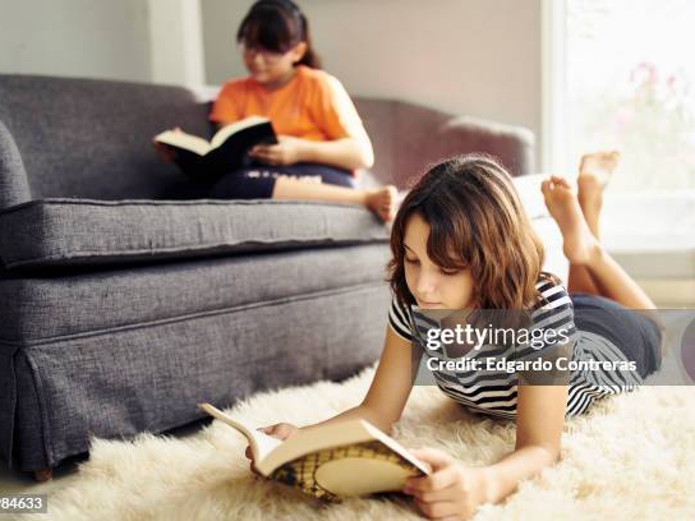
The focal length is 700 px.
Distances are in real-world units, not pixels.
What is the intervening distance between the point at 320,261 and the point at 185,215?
36 centimetres

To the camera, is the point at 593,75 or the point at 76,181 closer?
the point at 76,181

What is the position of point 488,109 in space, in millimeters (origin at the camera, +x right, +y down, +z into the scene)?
(522, -560, 2589)

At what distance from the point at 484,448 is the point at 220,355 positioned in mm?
560

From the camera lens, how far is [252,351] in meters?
1.39

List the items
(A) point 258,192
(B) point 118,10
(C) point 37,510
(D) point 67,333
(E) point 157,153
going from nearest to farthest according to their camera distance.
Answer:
(C) point 37,510 < (D) point 67,333 < (A) point 258,192 < (E) point 157,153 < (B) point 118,10

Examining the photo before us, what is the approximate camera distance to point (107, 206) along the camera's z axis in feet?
3.87

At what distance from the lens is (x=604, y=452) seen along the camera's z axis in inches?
37.9

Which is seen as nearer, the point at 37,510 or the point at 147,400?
the point at 37,510

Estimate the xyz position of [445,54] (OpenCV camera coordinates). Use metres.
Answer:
(0.36, -0.77, 2.61)

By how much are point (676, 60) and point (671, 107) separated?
174mm

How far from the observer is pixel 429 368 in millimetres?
1070

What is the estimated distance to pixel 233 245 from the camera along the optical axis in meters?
1.35

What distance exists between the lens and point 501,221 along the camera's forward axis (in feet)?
2.91

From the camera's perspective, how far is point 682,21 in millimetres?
2596

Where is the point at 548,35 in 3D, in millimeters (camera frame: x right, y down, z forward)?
(729, -817, 2536)

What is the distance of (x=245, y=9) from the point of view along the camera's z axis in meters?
2.76

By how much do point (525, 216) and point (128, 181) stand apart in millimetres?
1257

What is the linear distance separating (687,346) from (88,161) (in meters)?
1.45

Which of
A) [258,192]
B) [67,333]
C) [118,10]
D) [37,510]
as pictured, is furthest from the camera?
[118,10]

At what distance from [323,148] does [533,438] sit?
3.64 feet

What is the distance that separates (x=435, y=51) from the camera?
103 inches

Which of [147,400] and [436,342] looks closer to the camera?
[436,342]
